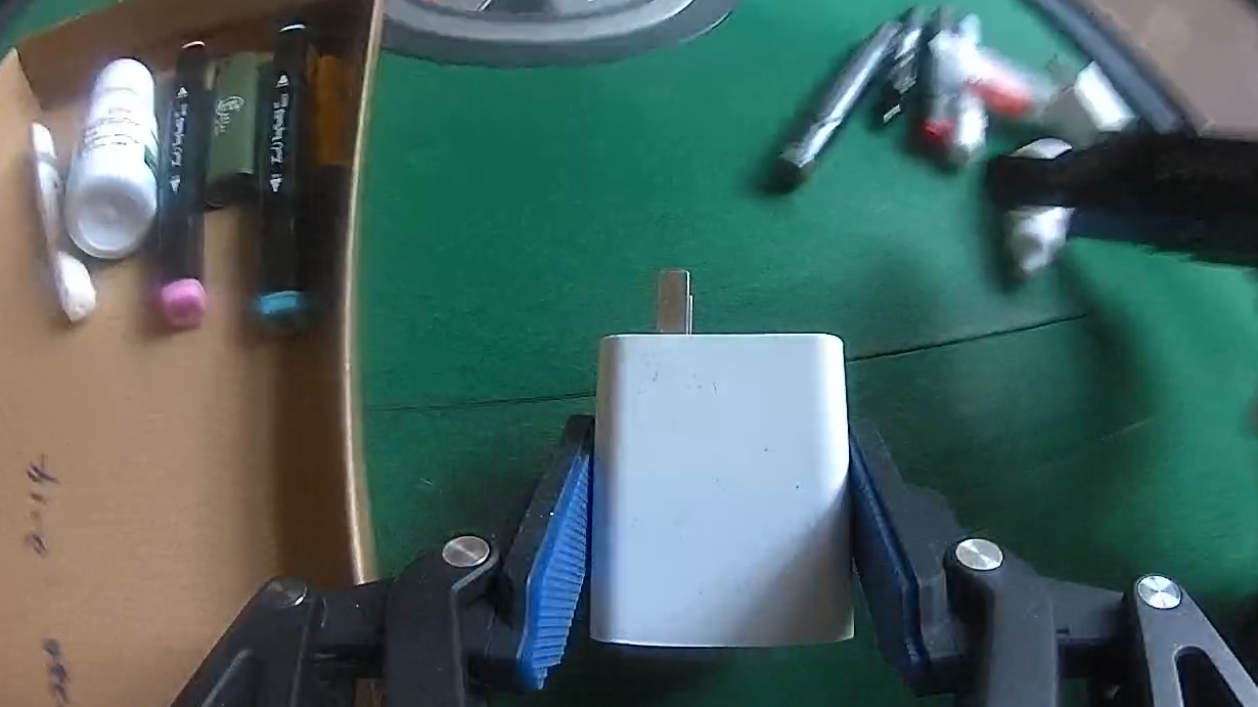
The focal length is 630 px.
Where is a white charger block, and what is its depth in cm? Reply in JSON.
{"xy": [719, 454], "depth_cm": 9.9}
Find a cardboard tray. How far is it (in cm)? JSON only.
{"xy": [230, 422], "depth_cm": 11.8}
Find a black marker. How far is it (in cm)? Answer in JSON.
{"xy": [179, 247], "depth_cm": 13.5}
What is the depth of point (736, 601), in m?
0.090
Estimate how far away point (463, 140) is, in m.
0.200
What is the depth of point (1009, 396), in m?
0.184
